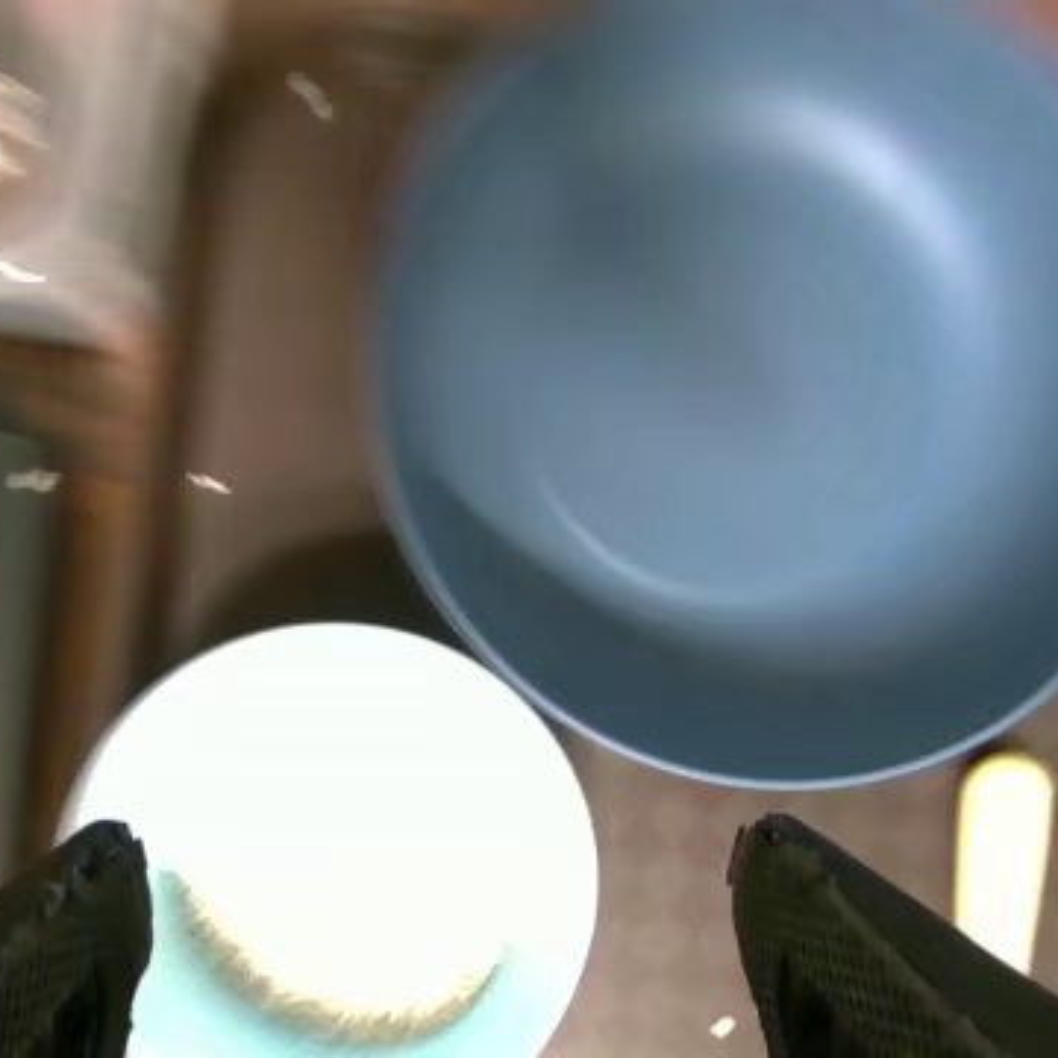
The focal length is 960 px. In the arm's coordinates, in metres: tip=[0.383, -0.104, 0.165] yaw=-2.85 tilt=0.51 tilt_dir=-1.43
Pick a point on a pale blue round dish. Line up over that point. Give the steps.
Pale blue round dish: pixel (794, 312)
Spot straight below the gripper: (378, 691)
Error right in the picture ≈ 0.120 m
Error up in the picture ≈ 0.108 m
Picture right, in the arm's axes = (cos(yaw), sin(yaw)) = (cos(-2.85), sin(-2.85)) = (-0.958, -0.287)
Picture up, in the arm's axes = (-sin(yaw), cos(yaw)) = (0.287, -0.958)
Move = error right · picture right + error up · picture up = 0.120 · (-0.958, -0.287) + 0.108 · (0.287, -0.958) = (-0.084, -0.138) m
Goal = tip + move = (0.383, -0.104) + (-0.084, -0.138) = (0.299, -0.242) m
Distance to move = √((-0.084)² + (-0.138)²) = 0.162 m
Lined up to begin with (within 0.02 m)? 0.162 ≥ 0.02, so no
